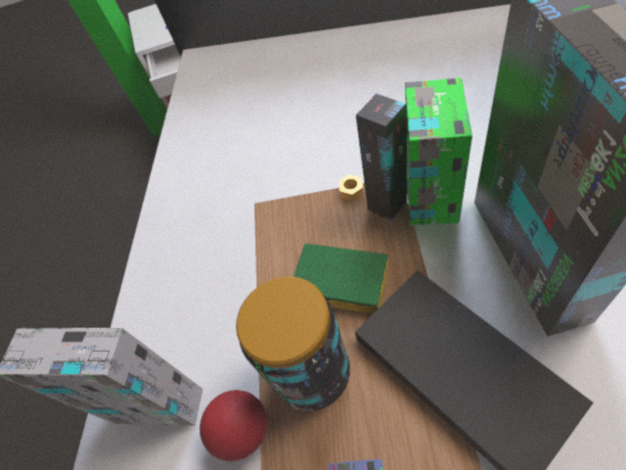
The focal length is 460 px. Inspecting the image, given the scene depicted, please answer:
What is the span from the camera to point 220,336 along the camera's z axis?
0.56 m

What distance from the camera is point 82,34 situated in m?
2.52

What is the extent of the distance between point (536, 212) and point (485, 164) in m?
0.11

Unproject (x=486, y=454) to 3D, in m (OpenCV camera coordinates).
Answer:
(0.165, 0.208, 0.422)

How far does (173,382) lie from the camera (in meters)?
0.46

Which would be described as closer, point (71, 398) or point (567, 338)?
point (71, 398)

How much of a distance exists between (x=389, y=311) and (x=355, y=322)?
4.8 centimetres

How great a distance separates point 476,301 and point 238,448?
11.99 inches

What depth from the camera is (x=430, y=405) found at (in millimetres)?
462

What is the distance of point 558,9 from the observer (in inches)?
13.34

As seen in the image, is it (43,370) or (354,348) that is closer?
(43,370)

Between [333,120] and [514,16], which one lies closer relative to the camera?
[514,16]

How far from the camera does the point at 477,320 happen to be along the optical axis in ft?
1.60

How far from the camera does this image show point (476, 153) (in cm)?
65.2

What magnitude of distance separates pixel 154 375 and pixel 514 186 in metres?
0.40

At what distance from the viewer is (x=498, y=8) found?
0.84 meters

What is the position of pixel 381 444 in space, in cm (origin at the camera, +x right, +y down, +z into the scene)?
(7.1, 21.2, 46.0)
